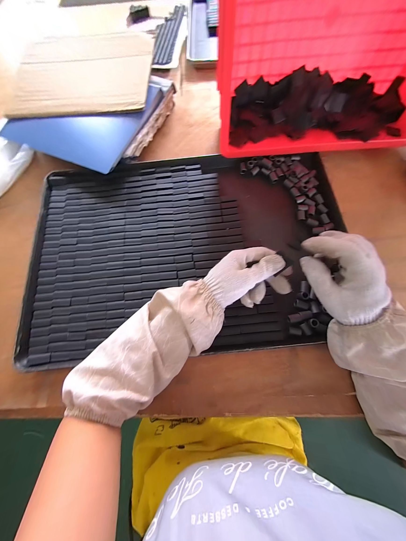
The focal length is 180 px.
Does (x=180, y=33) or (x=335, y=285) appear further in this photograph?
(x=180, y=33)

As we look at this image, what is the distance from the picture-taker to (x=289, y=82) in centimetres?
37.5

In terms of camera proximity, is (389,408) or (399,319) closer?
(399,319)

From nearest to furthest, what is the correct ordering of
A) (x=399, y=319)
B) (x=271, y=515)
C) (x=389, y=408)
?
(x=271, y=515) < (x=399, y=319) < (x=389, y=408)

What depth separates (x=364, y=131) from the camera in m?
0.367

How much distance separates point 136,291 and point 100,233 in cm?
14.7

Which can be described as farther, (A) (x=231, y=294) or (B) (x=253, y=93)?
(B) (x=253, y=93)

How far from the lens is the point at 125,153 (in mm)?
373

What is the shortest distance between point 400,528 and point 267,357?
175 mm

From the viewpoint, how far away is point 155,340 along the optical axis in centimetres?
24.0

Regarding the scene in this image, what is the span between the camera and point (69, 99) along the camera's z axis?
0.386 meters

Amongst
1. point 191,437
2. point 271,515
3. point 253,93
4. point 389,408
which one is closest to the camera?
point 271,515

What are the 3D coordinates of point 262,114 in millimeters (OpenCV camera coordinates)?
(130, -340, 390)

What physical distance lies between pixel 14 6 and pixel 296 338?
4.763 feet

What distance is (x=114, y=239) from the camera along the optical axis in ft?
1.160

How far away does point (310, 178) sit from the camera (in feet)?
1.243

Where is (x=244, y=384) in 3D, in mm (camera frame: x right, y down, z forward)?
(69, 188, 296)

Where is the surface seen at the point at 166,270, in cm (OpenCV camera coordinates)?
(-6.8, -0.1, 33.1)

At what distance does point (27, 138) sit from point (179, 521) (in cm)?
66.2

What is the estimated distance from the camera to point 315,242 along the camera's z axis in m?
0.224

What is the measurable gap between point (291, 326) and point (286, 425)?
0.773 ft

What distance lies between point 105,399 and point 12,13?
4.329 feet

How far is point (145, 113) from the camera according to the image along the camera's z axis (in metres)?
0.375
